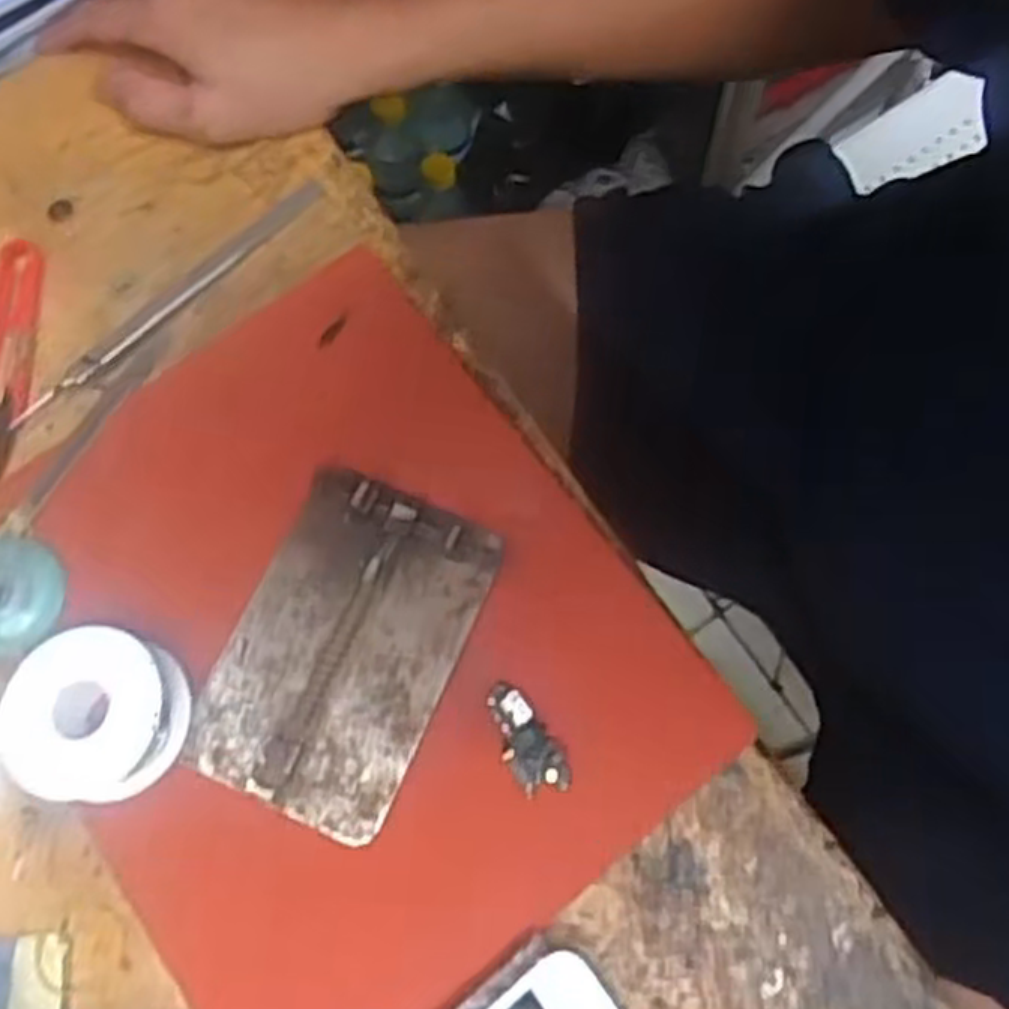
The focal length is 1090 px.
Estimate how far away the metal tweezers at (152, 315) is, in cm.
46.8
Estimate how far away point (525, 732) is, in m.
0.39
